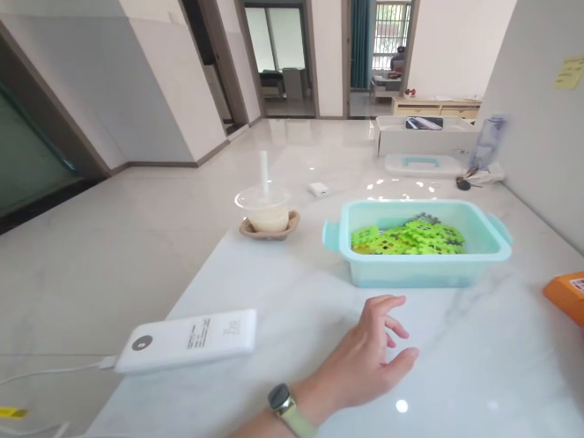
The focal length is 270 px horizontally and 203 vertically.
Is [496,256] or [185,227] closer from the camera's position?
[496,256]

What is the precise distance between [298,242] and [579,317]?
47.8cm

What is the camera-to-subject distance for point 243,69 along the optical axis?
11.191 feet

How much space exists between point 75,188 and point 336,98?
3.314m

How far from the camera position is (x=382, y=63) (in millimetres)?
6003

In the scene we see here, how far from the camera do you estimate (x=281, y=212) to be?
21.42 inches

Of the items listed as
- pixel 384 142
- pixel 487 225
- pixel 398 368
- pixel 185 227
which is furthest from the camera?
pixel 185 227

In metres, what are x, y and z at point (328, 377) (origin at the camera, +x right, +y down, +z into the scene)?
(0.041, 0.213, 0.297)

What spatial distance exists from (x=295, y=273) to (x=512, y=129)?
75.3 centimetres

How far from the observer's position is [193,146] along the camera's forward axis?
8.905ft

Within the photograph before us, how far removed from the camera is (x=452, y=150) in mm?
890

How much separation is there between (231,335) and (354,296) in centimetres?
17.8

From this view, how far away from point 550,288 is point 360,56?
7.350 m

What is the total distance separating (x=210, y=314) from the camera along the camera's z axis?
1.404 feet

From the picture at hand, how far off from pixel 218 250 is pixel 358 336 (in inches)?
14.15

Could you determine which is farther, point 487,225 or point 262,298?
point 262,298

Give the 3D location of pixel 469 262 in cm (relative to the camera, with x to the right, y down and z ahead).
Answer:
(24.9, 8.4, 34.9)

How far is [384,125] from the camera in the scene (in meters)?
1.030

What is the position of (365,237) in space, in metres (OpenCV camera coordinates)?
(0.131, 0.045, 0.473)

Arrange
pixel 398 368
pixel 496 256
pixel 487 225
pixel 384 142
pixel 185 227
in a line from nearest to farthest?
pixel 398 368 < pixel 496 256 < pixel 487 225 < pixel 384 142 < pixel 185 227

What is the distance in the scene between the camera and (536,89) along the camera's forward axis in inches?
21.38

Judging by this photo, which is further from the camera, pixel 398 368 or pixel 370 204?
pixel 370 204

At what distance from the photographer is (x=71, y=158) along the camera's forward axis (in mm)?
2856
